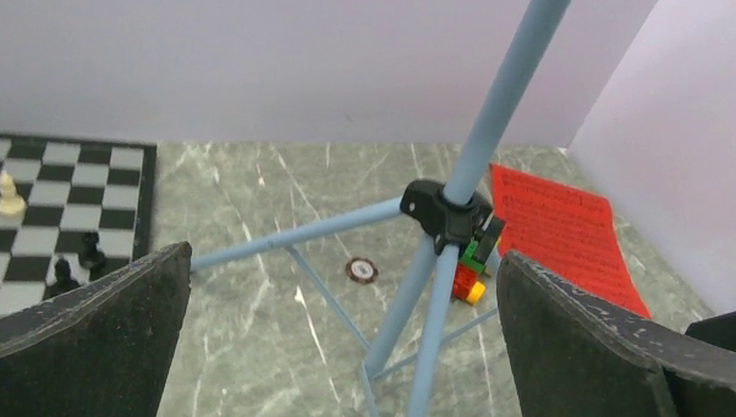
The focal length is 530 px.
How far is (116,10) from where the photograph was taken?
593 mm

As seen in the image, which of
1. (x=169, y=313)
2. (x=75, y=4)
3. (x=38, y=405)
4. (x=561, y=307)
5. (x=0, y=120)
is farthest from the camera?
(x=0, y=120)

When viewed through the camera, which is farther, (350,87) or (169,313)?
(350,87)

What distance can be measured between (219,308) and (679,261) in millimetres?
713

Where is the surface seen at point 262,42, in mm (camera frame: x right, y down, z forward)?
(-138, -217, 681)

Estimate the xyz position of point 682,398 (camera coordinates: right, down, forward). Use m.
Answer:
(0.038, 0.023, 0.064)

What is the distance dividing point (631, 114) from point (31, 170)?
2.987 ft

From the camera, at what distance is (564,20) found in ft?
2.708

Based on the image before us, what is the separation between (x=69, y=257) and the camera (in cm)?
51.2

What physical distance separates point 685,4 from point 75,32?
34.43 inches

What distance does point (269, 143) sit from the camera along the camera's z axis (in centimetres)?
77.9

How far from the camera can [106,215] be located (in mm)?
565

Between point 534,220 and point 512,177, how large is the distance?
0.327 feet

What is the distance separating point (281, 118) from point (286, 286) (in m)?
0.286

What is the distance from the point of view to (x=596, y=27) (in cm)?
85.5

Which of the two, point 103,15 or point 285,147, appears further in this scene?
point 285,147

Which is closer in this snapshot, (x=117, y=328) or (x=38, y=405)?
(x=38, y=405)

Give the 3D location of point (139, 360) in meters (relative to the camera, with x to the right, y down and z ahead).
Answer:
(-0.050, 0.033, 0.116)

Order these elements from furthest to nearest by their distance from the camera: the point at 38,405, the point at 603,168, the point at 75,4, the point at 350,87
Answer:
the point at 603,168 → the point at 350,87 → the point at 75,4 → the point at 38,405

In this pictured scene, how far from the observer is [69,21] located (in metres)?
0.584

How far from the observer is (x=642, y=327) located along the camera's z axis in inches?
3.59

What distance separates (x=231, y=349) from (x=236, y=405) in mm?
58

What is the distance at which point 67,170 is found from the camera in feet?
1.962
